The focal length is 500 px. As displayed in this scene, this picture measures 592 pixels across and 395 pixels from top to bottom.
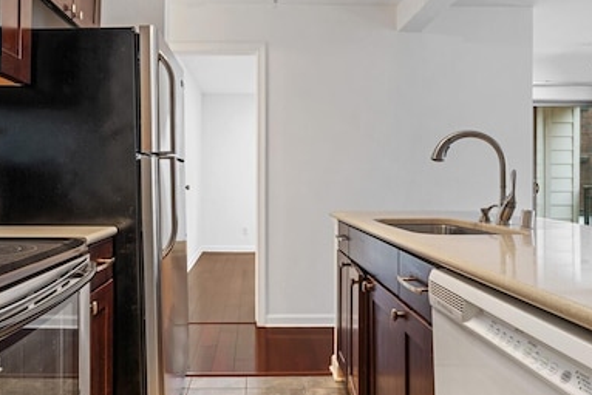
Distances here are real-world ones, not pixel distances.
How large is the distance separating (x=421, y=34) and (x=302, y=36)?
907mm

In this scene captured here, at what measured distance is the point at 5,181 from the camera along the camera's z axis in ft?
5.82

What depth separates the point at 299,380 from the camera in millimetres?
2712

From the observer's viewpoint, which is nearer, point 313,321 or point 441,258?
point 441,258

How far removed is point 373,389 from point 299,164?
2.05m

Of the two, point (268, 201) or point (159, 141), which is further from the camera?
point (268, 201)

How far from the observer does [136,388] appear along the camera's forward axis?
1890 millimetres

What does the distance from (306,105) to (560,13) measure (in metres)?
2.15

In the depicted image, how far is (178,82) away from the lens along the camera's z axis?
2.29m

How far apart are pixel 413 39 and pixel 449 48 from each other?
11.1 inches

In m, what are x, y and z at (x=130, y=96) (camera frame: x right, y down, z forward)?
(-0.62, -0.38, 1.79)

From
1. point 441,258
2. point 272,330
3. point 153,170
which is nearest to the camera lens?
point 441,258

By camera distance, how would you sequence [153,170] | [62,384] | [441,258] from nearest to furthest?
[441,258], [62,384], [153,170]

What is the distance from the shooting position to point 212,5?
139 inches

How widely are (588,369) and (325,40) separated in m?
3.27

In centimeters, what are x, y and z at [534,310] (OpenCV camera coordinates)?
(39, 18, 87)

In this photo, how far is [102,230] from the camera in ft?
5.62

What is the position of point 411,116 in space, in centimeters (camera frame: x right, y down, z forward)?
(86, -62, 378)

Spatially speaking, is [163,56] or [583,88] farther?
[583,88]

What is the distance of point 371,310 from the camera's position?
187cm

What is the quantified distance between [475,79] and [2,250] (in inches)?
137

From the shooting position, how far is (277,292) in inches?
146

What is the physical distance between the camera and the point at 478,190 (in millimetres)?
3882
